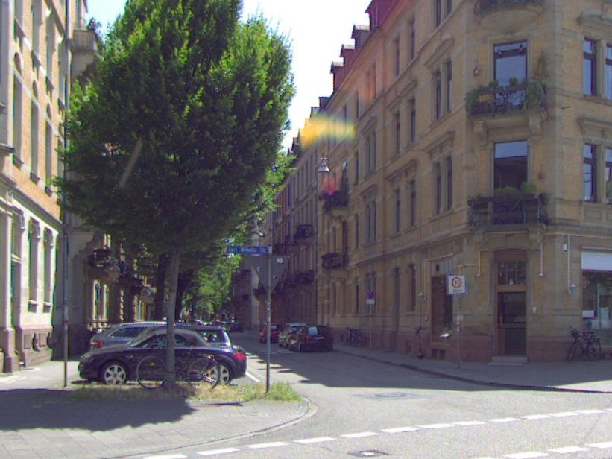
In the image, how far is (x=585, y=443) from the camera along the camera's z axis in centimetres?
788

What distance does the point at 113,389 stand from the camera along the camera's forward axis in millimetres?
12904

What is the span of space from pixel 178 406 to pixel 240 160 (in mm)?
5108

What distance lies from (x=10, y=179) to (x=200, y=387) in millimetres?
11506

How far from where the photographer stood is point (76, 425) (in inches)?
372

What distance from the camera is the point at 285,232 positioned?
6359 cm

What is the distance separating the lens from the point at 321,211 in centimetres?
5132

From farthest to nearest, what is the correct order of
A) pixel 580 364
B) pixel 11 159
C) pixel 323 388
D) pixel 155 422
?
pixel 11 159
pixel 580 364
pixel 323 388
pixel 155 422

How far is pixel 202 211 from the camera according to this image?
14791mm

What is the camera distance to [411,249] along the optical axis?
3223 centimetres

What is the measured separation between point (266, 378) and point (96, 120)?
5805 mm

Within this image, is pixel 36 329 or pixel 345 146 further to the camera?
pixel 345 146

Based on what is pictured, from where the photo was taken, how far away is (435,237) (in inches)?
1132

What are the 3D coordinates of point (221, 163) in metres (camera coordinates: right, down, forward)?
(-1.58, -1.17, 13.88)

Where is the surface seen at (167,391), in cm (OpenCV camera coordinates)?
(-248, 278, 1282)

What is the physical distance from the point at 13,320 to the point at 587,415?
57.1 ft

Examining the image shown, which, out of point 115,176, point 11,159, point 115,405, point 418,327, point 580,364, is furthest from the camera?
point 418,327

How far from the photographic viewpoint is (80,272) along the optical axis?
3737 cm

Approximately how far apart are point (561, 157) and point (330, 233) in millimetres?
25764

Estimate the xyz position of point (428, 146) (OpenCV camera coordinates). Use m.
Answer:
(4.88, -3.15, 29.94)

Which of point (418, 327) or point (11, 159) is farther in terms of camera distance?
point (418, 327)

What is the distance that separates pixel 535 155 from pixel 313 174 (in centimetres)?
3017

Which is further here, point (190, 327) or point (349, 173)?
point (349, 173)
